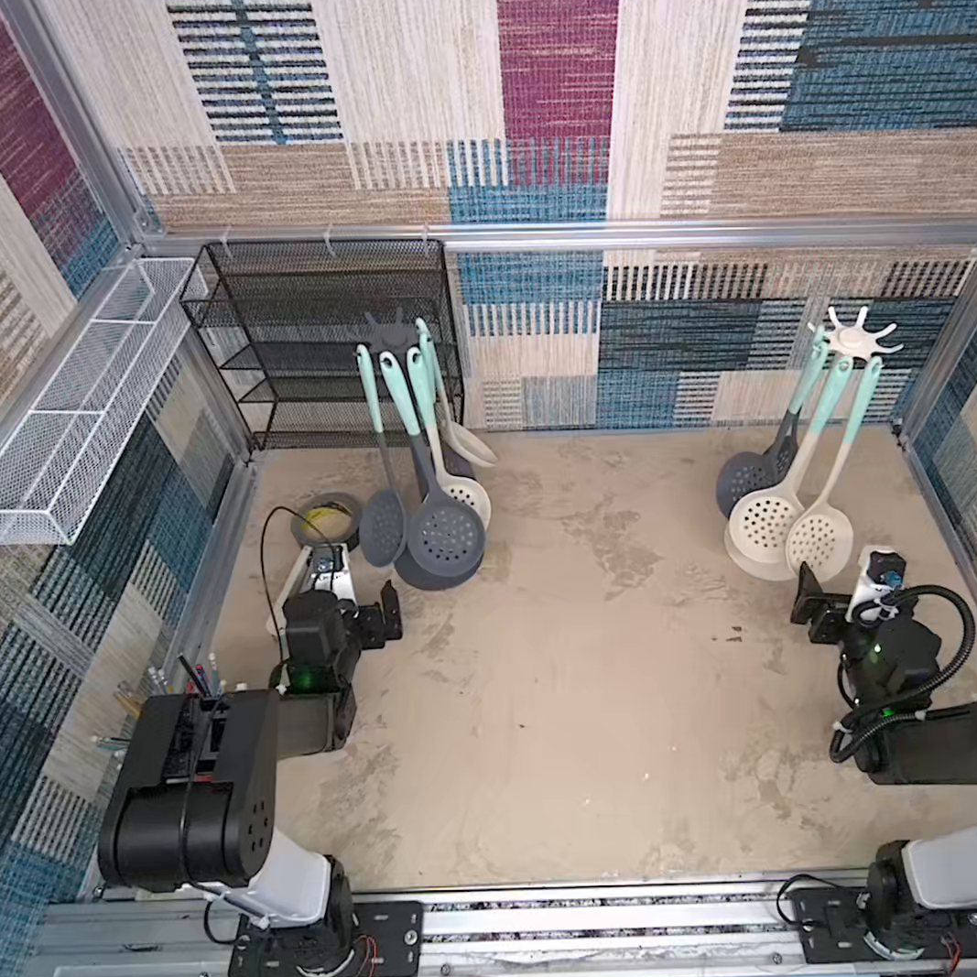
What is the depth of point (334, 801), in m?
0.847
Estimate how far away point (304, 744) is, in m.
0.634
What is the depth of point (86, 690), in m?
0.843
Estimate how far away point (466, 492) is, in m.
0.954
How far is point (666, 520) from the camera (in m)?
1.119
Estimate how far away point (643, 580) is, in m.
1.037
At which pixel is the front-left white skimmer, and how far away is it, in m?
(464, 497), 0.954 m
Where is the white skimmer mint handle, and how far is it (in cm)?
(471, 446), 106.5 cm
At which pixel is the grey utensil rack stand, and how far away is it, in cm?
(394, 337), 76.2 cm
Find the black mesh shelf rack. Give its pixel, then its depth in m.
(285, 318), 1.082 m
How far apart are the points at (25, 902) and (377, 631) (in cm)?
45.7
